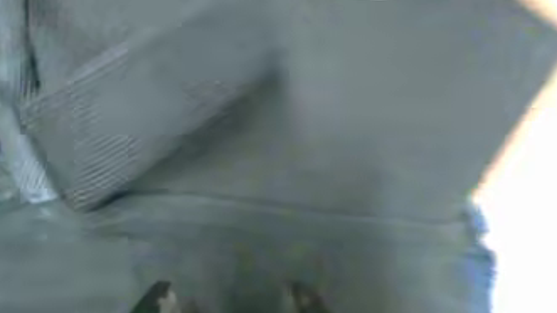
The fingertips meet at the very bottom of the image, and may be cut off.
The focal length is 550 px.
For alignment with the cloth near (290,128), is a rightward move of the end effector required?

yes

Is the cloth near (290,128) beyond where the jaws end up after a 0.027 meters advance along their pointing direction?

yes

